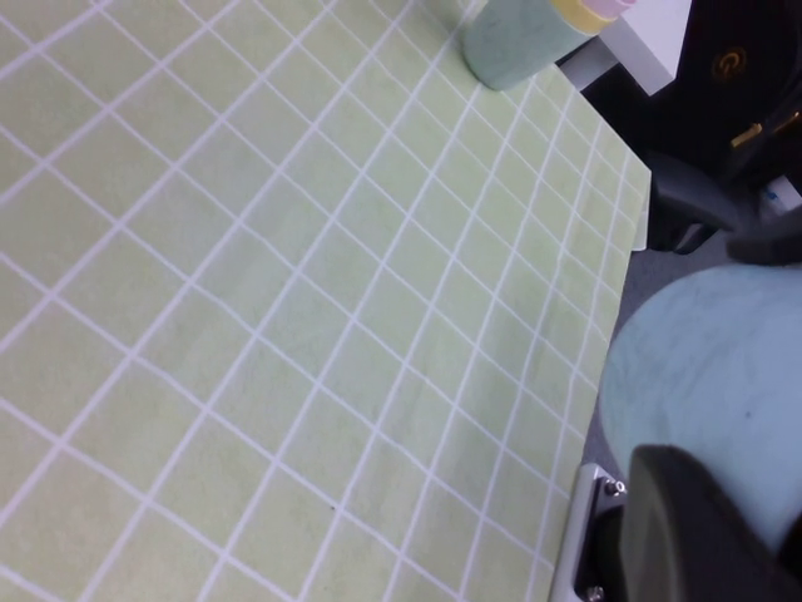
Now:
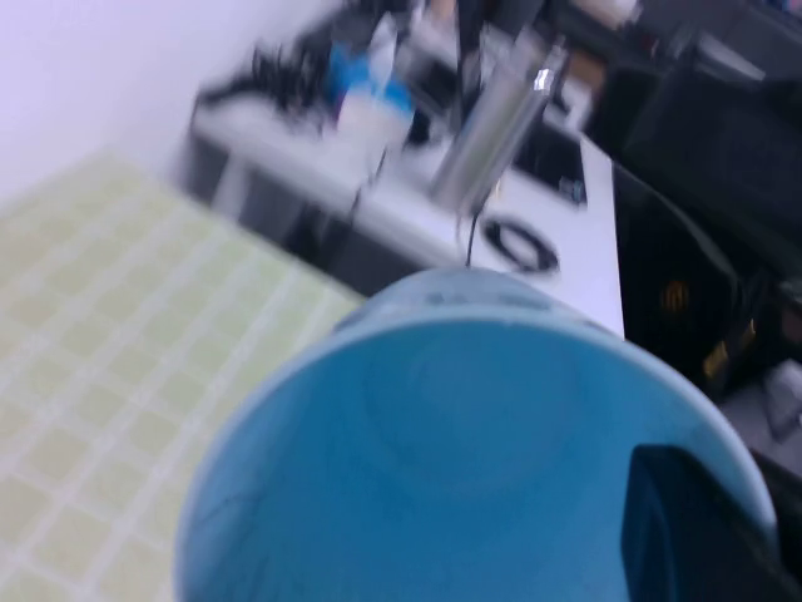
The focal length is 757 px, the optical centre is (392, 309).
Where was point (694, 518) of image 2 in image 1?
on the gripper
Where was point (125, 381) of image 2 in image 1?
out of view
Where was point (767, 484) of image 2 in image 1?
on the gripper
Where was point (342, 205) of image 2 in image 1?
out of view
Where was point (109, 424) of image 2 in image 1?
out of view
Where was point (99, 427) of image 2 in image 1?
out of view
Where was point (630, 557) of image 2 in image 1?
on the gripper
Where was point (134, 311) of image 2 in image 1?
out of view
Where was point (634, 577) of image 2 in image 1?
on the gripper
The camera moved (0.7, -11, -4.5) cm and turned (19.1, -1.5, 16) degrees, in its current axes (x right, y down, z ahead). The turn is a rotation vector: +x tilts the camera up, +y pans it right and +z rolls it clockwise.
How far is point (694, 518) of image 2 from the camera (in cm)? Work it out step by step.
Same point in image 1: it moves with the camera, so can't triangulate
Depth by eye ≈ 8.9 cm
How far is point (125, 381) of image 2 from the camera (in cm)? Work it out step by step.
Same point in image 1: out of view, so can't triangulate
Depth by eye ≈ 55.6 cm
